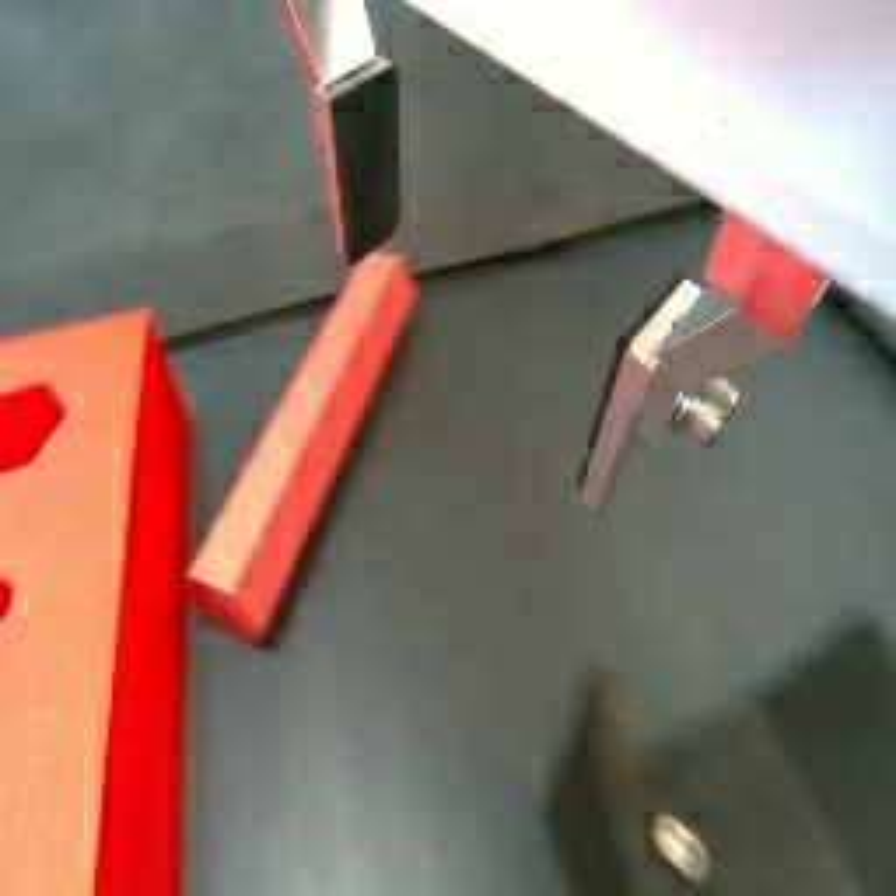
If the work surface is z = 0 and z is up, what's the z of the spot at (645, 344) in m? 0.118
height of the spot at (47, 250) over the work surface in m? 0.040
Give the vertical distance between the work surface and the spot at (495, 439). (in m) 0.000
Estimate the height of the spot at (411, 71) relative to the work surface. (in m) 0.068
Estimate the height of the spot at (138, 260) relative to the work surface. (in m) 0.031
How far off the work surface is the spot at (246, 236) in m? 0.031
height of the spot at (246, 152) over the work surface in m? 0.055
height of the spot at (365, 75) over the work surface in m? 0.141
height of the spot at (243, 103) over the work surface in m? 0.068
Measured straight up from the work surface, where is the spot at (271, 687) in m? 0.000
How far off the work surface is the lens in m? 0.189
